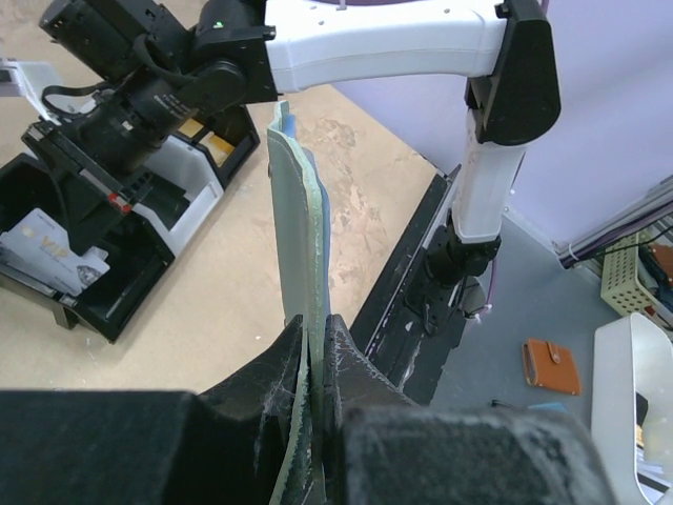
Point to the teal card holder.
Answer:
[294, 200]

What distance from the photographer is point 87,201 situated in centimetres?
37.7

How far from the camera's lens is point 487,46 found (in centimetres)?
31.0

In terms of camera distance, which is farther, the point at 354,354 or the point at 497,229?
the point at 497,229

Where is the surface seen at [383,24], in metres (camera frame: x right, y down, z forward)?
(0.030, -0.169, 0.297)

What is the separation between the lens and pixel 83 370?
0.419m

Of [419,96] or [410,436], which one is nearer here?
[410,436]

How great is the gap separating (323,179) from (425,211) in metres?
0.208

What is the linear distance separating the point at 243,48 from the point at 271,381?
0.929 feet

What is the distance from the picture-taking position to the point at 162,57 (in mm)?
308

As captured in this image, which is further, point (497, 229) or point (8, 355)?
point (497, 229)

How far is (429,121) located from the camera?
83.2 cm

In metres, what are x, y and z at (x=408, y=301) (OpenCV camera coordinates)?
(0.104, 0.071, 0.638)

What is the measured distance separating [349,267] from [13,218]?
1.388 ft

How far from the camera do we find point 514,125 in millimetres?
360

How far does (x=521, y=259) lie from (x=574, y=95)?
0.308 m

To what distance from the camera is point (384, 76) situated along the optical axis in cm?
33.3

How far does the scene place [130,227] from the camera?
454 millimetres
